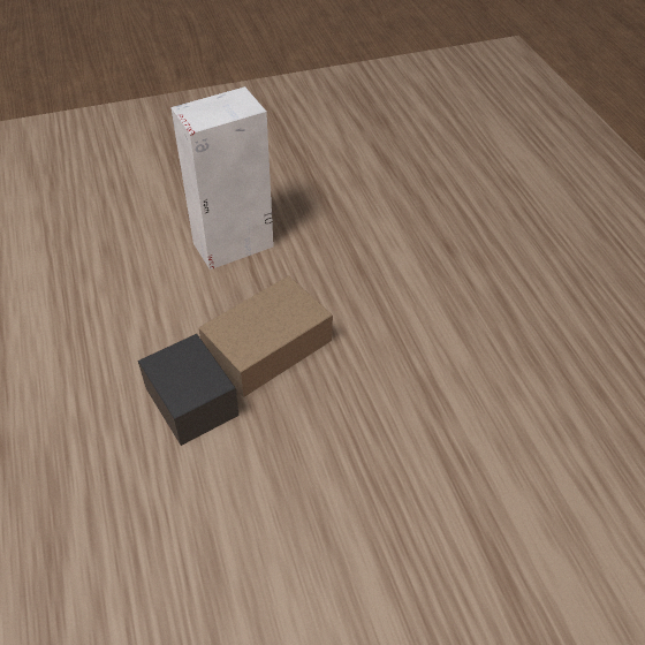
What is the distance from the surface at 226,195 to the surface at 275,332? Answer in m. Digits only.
0.15
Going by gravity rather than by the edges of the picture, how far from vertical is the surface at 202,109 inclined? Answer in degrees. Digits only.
90
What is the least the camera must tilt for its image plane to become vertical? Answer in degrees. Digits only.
50
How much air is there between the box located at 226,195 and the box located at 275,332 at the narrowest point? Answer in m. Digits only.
0.08
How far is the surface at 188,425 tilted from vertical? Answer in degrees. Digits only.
0
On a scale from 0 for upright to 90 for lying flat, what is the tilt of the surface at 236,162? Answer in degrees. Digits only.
0
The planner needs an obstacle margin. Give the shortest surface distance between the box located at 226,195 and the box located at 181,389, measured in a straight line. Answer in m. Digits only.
0.13
